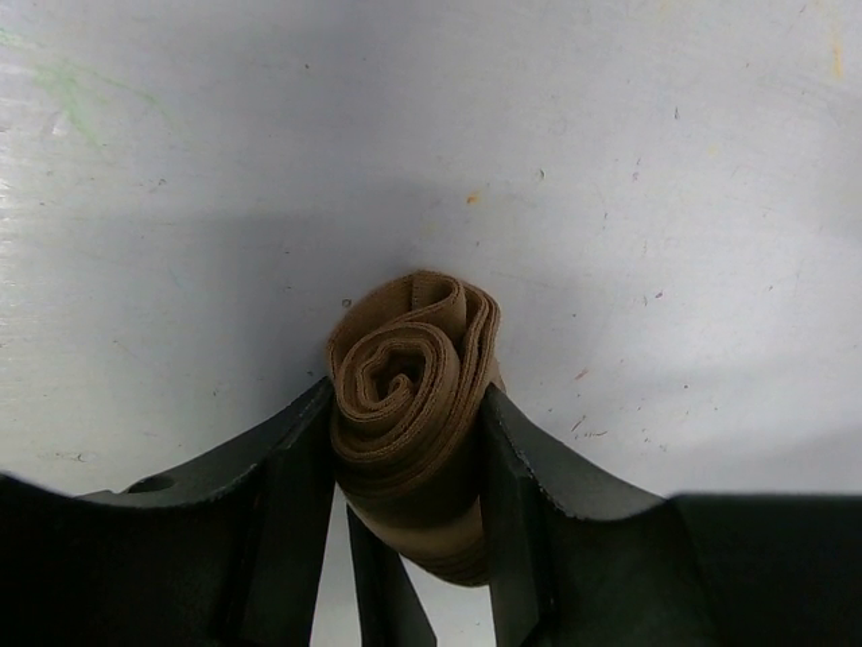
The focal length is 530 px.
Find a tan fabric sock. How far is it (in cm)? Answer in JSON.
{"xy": [411, 349], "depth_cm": 13.4}
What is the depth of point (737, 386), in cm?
26.7
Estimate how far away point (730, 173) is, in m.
0.181
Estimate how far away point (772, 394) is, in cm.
29.1
